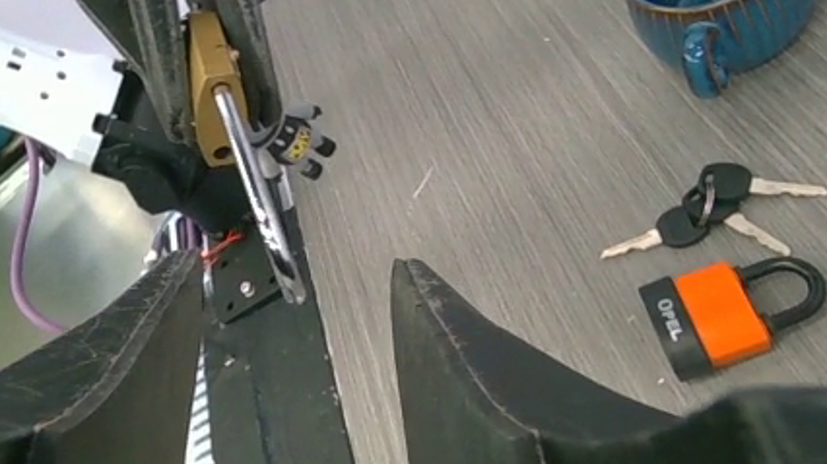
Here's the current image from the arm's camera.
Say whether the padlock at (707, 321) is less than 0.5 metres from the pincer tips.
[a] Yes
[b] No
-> a
